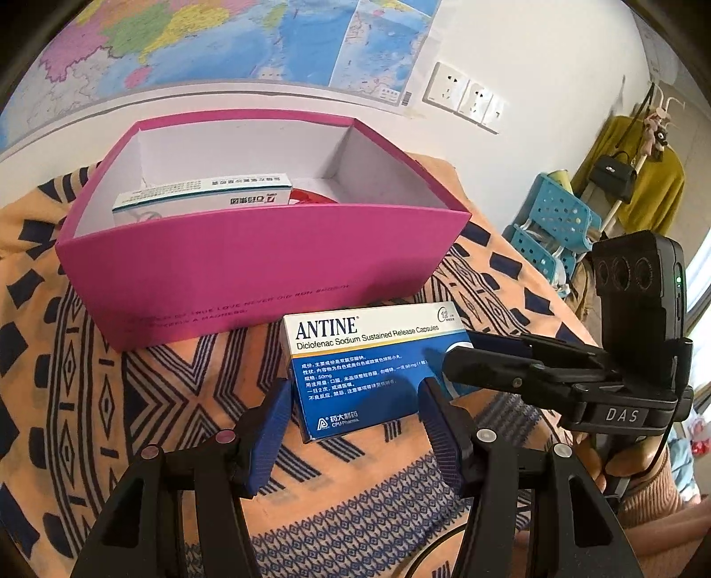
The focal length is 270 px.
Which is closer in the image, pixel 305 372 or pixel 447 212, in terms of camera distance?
pixel 305 372

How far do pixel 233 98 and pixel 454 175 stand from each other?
0.438 m

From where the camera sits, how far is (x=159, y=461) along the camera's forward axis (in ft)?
0.187

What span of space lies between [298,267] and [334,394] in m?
0.090

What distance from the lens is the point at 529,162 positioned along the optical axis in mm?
604

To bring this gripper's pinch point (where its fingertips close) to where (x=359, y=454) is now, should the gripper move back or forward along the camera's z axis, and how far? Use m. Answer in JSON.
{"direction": "forward", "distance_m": 0.032}

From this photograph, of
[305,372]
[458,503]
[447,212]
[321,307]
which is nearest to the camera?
[305,372]

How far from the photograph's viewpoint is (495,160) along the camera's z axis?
0.553 m

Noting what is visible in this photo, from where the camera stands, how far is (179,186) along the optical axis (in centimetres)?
12.6

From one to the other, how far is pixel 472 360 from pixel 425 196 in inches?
7.14

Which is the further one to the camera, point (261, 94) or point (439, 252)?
point (261, 94)

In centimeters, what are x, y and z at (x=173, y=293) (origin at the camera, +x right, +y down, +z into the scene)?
(-11.0, -1.2, 13.8)

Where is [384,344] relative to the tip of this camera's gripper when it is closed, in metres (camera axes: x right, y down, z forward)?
(0.014, -0.019, 0.005)

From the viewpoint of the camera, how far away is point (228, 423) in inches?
5.91

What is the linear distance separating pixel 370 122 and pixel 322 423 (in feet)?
1.479

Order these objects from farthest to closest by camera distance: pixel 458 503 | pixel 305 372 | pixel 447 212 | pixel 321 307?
1. pixel 321 307
2. pixel 447 212
3. pixel 458 503
4. pixel 305 372

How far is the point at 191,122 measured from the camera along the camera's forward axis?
21.8 cm

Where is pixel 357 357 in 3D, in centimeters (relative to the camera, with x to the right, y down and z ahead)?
(0.0, 2.1, 12.7)

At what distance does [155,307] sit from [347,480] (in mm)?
162

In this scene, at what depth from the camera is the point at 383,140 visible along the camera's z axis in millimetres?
277

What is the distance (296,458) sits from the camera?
5.90 inches

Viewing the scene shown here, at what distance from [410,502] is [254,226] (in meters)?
0.191

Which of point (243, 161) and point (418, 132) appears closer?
point (243, 161)

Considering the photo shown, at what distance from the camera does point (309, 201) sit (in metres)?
0.307

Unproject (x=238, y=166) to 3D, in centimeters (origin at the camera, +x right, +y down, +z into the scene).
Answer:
(-15.5, -19.3, 30.0)

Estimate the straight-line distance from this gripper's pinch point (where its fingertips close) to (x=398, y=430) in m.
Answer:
0.075

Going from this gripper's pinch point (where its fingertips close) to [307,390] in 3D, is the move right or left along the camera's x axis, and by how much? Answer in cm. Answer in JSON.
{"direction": "left", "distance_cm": 2.1}
